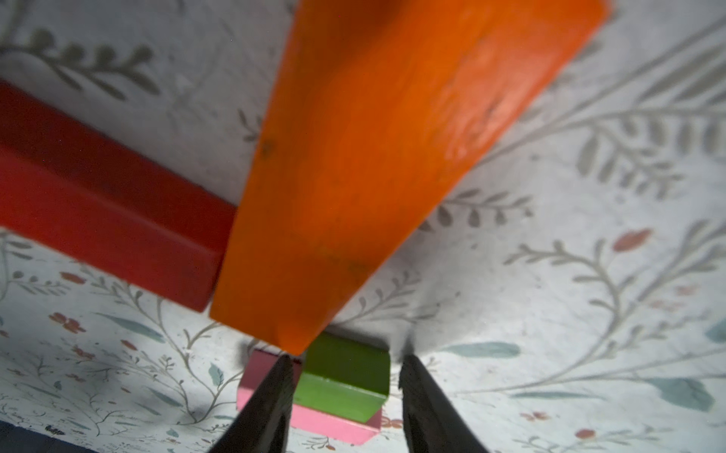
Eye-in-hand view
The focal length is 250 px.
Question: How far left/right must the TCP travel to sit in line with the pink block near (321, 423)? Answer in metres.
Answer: 0.014 meters left.

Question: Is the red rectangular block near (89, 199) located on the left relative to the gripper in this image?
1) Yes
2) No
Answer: 1) Yes

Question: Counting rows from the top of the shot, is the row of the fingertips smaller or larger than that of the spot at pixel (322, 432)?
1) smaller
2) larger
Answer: 1) smaller

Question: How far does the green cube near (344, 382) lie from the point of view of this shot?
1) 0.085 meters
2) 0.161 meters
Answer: 1) 0.085 meters

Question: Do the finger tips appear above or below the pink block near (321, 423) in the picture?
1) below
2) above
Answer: 2) above

